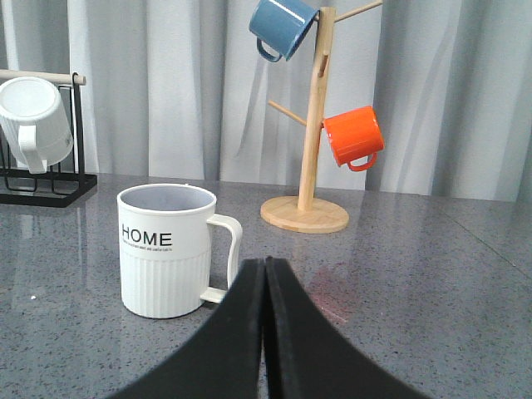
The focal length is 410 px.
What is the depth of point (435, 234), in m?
0.589
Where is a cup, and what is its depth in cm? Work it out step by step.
Pixel: (34, 120)
Opposite edges: (20, 77), (47, 166)
Apparent size = √((47 - 20)² + (166 - 77)²) = 93 px
Real size ≈ 11.7 cm
Distance from the camera = focal length · real size / apparent size = 410 · 11.7 / 93 = 51.6 cm
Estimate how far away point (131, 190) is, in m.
0.362
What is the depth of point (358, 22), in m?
0.689
